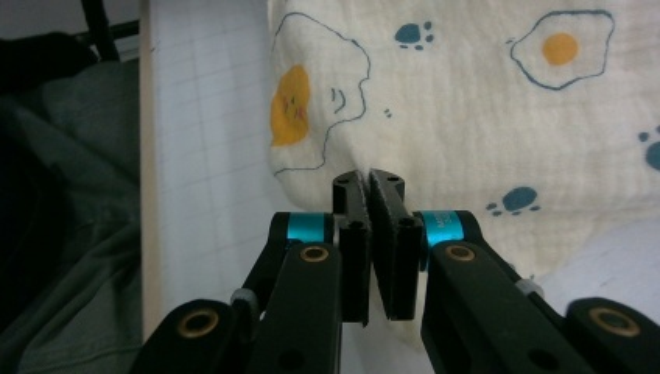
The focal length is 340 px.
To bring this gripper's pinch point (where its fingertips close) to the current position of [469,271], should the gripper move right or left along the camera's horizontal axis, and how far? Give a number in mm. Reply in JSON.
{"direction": "right", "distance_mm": 17}

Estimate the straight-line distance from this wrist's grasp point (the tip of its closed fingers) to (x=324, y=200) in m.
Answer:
0.017

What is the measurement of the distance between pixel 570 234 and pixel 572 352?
105 millimetres

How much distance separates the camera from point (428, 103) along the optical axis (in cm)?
13.2

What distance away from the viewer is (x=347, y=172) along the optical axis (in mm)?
119

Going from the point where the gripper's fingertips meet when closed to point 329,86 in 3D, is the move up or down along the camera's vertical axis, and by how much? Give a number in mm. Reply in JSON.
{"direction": "up", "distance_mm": 44}

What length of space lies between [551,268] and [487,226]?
35mm

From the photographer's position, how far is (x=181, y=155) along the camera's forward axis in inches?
7.03

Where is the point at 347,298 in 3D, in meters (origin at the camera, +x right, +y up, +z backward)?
(0.004, -0.026, -0.079)

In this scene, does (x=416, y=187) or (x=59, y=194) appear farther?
(x=59, y=194)

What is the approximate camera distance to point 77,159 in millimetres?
297

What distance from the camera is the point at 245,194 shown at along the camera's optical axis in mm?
162

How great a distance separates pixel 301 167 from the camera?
132mm

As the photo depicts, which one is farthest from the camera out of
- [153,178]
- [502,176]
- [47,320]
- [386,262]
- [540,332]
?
[47,320]

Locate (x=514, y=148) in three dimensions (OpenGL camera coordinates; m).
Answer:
(0.066, 0.013, -0.120)

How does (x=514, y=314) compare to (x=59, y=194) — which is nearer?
(x=514, y=314)

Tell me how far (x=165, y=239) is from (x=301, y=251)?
108mm

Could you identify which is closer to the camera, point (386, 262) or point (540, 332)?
point (540, 332)

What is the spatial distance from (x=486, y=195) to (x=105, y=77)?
1.208 feet

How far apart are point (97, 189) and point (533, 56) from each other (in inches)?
13.13

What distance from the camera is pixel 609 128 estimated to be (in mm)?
119

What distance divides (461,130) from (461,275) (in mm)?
78

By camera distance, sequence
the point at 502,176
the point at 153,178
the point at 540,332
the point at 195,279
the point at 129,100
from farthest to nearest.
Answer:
the point at 129,100 > the point at 153,178 > the point at 195,279 > the point at 502,176 > the point at 540,332

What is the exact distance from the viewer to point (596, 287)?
0.127 m

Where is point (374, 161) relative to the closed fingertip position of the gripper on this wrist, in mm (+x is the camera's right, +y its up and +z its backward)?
(7, 15, -6)

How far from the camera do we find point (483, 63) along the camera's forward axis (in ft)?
0.440

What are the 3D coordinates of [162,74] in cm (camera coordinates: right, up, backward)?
(-10.7, 7.2, -21.5)
